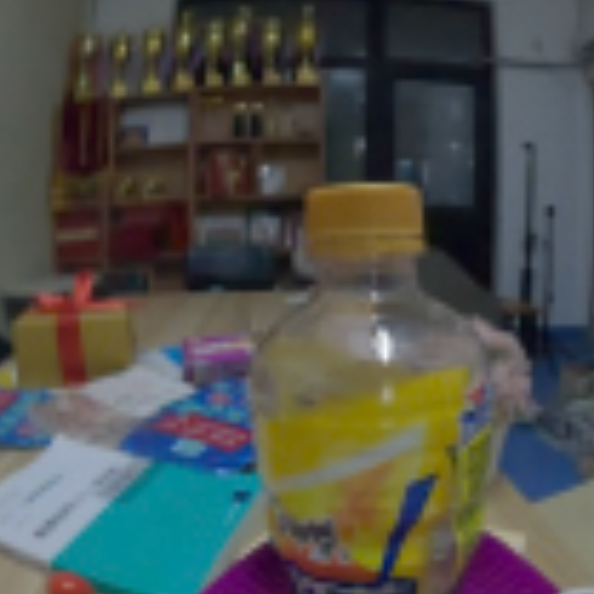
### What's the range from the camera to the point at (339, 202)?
0.1 m

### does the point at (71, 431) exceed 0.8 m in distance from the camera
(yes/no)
no

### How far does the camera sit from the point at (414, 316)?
0.1 m

